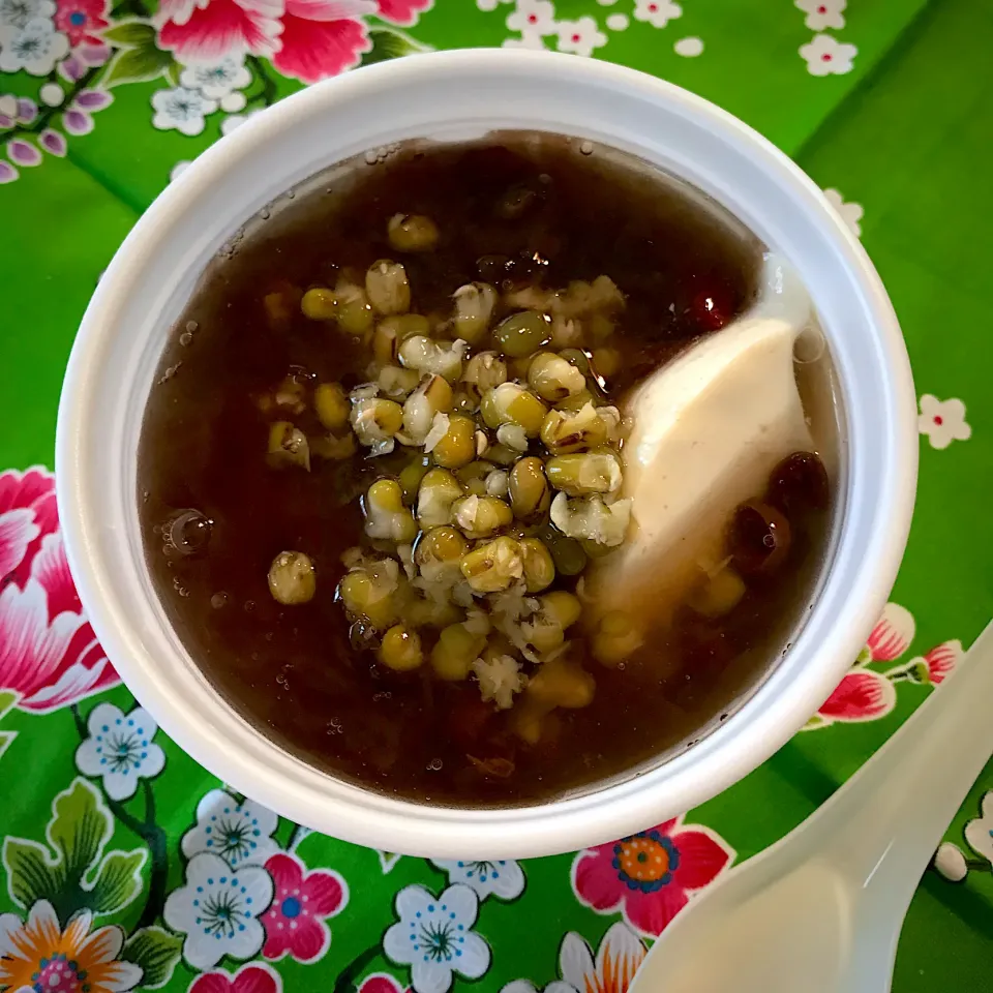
The camera is separated from the white ceramic bowl at <478, 112> by 220 mm.
The actual distance between the white ceramic bowl at <478, 112> and the red bean at <758, 538> is close to 82 mm.
Width-wise, the white ceramic bowl at <478, 112> comes in at 131 mm.
The estimated width of the red bean at <758, 538> is 10 mm.
